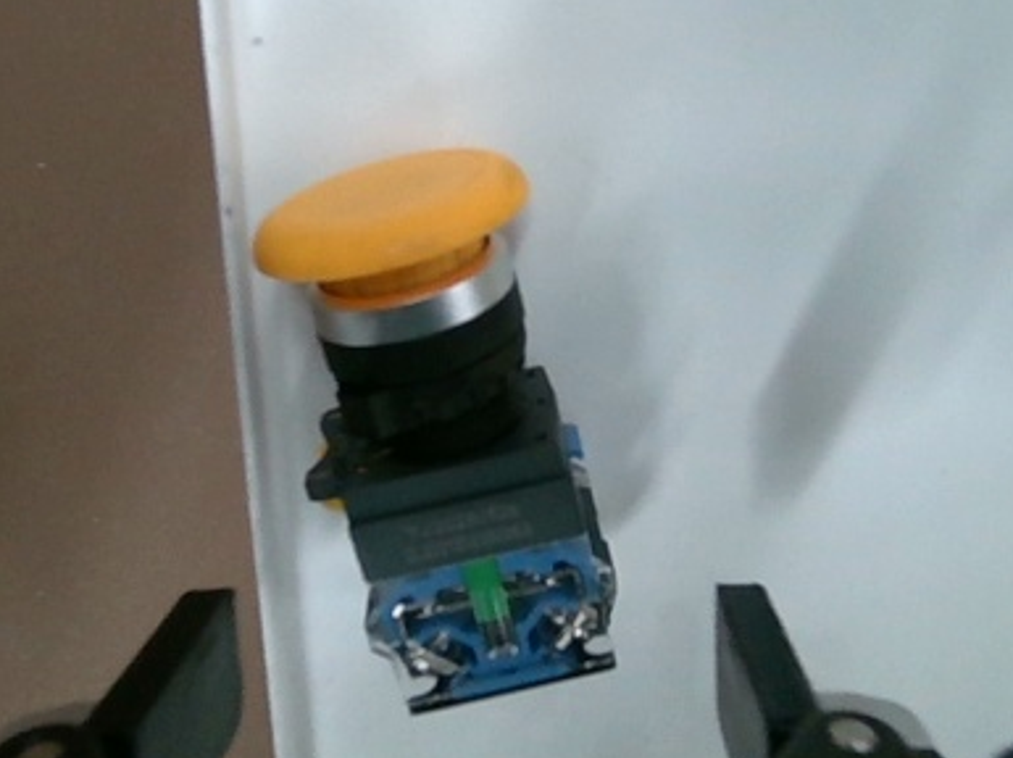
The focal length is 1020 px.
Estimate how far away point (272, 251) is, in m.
0.208
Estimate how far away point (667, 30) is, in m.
0.235
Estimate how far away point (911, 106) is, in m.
0.244
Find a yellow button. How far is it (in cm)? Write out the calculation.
Pixel: (406, 214)
Edge pixels: (253, 256), (528, 192)
Span in the image = sqrt((528 - 253)**2 + (256 - 192)**2) = 282 px
Real span ~ 5.9 cm
Depth = focal length * real span / span in the image = 1020 * 5.9 / 282 = 21.3 cm
